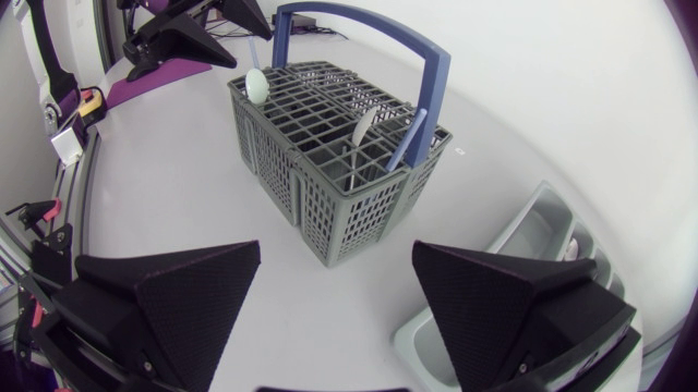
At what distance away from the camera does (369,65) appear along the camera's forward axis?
675 mm

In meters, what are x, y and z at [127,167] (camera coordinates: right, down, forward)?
(-0.353, -0.027, 0.301)

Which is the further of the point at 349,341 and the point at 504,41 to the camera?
the point at 504,41

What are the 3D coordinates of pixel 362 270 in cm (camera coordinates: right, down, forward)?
(2.5, 9.1, 24.8)

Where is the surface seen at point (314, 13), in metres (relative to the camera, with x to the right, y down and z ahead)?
(-0.119, -0.826, 0.996)

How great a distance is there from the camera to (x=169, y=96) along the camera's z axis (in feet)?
1.52

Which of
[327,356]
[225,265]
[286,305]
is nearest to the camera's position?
[225,265]

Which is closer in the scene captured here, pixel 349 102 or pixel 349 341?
pixel 349 341

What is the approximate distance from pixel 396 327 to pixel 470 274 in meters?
0.19

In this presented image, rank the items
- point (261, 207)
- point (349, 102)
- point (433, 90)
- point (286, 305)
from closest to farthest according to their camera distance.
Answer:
point (433, 90), point (286, 305), point (349, 102), point (261, 207)

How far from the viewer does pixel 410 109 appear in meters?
0.25

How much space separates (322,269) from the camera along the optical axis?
244mm

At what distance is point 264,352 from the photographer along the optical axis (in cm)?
17.7

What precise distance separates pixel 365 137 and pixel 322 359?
0.20 metres

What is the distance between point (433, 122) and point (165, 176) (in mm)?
351

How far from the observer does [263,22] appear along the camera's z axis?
0.663 feet

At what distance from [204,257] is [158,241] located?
0.821 ft

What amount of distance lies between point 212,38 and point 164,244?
0.747 feet

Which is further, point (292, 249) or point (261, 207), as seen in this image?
point (261, 207)

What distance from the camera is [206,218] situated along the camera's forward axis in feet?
0.87

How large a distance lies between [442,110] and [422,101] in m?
0.44

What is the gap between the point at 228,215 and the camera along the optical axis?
0.27m

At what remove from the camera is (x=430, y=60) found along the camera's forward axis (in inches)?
5.28
